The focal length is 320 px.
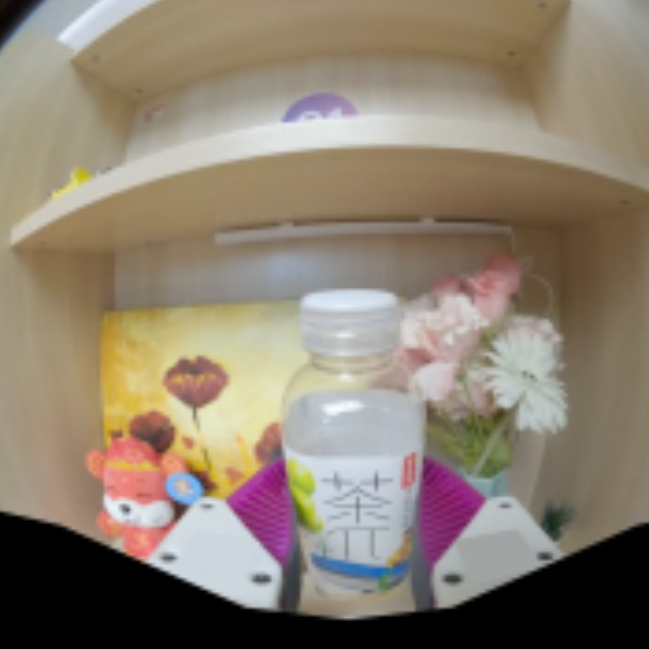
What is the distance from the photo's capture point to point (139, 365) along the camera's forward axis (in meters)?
0.442

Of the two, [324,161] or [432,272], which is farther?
[432,272]

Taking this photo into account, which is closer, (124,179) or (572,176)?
(572,176)

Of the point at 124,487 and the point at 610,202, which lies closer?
the point at 610,202

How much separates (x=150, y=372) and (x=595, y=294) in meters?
0.629

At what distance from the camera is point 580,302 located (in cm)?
33.7

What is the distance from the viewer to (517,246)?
39.6 cm

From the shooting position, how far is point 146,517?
316 mm

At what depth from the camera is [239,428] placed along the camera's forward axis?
405 millimetres

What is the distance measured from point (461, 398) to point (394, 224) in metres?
0.228

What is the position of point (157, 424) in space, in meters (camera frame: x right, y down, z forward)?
(-0.254, 0.149, 0.425)

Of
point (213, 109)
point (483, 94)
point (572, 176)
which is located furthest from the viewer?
point (213, 109)

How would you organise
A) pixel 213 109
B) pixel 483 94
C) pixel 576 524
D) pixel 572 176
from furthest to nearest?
pixel 213 109, pixel 483 94, pixel 576 524, pixel 572 176

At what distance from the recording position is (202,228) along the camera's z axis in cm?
39.8

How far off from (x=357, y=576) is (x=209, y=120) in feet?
1.984

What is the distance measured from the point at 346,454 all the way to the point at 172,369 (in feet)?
1.318

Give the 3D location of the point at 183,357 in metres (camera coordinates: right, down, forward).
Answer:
(-0.201, 0.047, 0.430)

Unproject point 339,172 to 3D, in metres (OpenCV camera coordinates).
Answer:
(0.010, -0.118, 0.232)

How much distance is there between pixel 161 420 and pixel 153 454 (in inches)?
2.35

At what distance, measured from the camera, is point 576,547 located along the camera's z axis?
25.3 centimetres

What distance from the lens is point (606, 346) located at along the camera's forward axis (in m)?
0.278

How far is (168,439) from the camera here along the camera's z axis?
419mm

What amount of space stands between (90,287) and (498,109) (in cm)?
72.5
